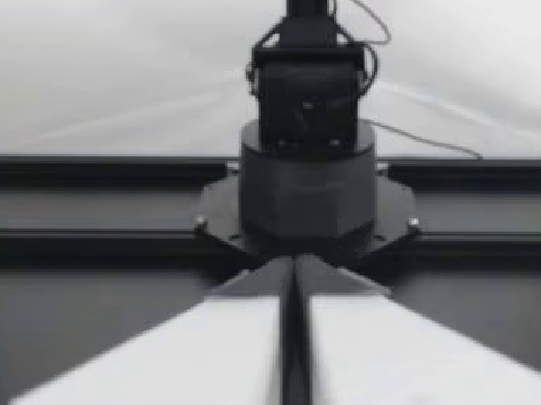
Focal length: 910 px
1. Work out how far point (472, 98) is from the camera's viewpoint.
98.7 centimeters
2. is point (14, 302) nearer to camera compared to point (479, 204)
yes
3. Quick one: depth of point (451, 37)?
96.1 centimeters
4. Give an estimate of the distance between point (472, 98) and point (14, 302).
53.8 centimeters
